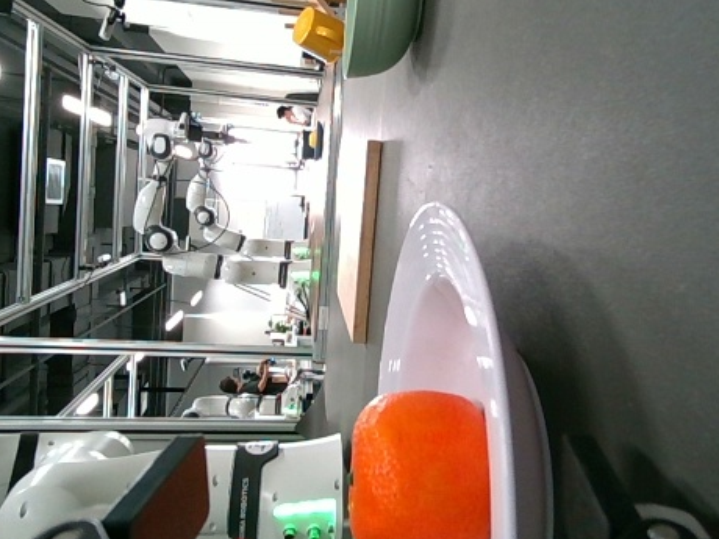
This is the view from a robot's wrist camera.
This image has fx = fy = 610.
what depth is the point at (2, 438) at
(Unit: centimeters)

about 79.3 centimeters

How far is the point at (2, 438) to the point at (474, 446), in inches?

about 30.3 inches

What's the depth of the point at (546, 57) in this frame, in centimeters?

about 22.3 centimeters

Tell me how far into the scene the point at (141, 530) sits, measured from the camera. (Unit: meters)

about 0.123 meters

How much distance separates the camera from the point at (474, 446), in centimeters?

about 20.8 centimeters

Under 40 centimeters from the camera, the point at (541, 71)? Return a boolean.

true

